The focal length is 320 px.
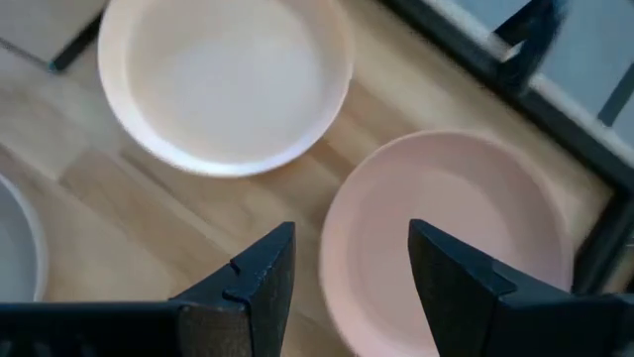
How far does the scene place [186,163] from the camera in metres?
0.238

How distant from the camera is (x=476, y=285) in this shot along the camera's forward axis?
66 millimetres

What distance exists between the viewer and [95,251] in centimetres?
24.1

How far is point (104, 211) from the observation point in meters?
0.243

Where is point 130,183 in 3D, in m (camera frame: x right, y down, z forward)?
(-0.149, 0.003, 0.247)

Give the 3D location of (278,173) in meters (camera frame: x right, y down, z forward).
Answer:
(-0.035, -0.005, 0.259)

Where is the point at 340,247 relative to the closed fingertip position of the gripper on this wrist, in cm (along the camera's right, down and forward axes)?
(0.3, 3.3, 13.6)

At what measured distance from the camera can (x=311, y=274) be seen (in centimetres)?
25.6

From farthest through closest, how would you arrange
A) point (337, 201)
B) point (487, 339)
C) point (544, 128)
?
point (544, 128), point (337, 201), point (487, 339)

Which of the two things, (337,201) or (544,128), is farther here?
(544,128)

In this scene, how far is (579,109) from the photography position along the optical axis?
10.83 inches

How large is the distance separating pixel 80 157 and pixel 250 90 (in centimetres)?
13.9

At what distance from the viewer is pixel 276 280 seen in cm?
7.6

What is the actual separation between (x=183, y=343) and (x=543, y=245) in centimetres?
31.5

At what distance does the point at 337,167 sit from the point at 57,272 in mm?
225

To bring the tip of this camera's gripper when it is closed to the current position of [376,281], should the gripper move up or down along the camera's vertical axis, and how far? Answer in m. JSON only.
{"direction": "down", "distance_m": 0.064}

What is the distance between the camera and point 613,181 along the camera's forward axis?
0.280 metres

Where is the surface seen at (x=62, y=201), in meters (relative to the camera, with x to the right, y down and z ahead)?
(-0.196, 0.017, 0.241)

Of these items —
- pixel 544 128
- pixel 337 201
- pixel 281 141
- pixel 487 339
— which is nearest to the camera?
pixel 487 339

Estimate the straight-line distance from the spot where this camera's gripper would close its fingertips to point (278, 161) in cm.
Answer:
15.0

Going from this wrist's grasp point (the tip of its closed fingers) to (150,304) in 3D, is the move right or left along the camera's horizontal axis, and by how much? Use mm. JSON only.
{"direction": "left", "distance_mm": 30}

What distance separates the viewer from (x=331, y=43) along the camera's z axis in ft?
0.849

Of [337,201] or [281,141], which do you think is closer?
[337,201]

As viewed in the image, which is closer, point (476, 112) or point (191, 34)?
point (191, 34)

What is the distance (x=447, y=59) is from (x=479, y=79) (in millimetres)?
34

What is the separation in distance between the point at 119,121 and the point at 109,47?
0.054m

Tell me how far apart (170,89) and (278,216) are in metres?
0.132
